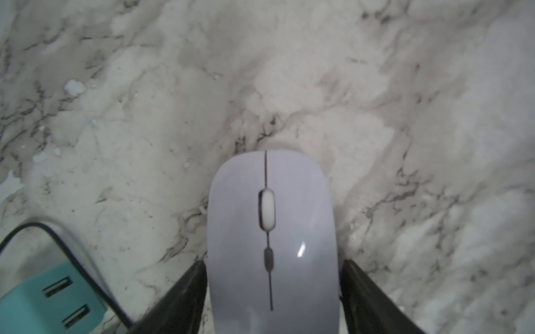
Q1. From where the fingers are now, what move reaches the green charger block located at 53,304? Give all three directions. Tell me briefly.
A1. Move the gripper 11.0cm left, 1.3cm down and 0.8cm back.

